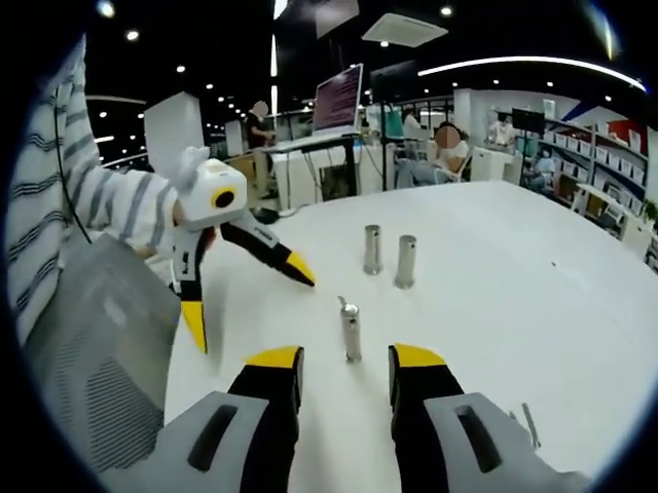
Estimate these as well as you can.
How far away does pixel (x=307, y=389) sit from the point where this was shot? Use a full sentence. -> From where the picture was taken, pixel (x=307, y=389) is about 6.2 inches away.
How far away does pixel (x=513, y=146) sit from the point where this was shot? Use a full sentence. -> From where the picture was taken, pixel (x=513, y=146) is about 107.9 inches away.
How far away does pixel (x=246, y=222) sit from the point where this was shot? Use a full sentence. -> From where the picture was taken, pixel (x=246, y=222) is about 9.7 inches away.
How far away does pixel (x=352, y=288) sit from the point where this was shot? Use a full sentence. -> From where the picture was taken, pixel (x=352, y=288) is about 10.6 inches away.
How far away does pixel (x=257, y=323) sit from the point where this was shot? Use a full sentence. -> From where the picture was taken, pixel (x=257, y=323) is about 8.9 inches away.
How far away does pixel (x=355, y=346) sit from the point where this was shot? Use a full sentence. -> From where the picture was taken, pixel (x=355, y=346) is about 6.6 inches away.
